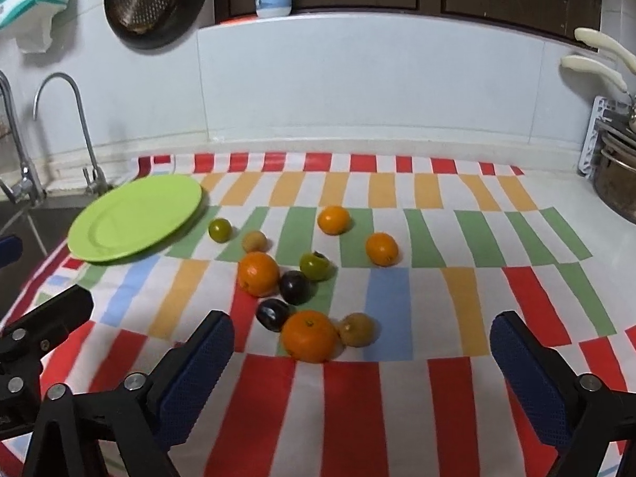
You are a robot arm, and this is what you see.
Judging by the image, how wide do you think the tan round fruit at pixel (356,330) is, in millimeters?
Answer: 29
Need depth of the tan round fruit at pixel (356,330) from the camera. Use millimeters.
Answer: 233
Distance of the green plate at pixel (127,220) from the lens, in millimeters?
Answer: 374
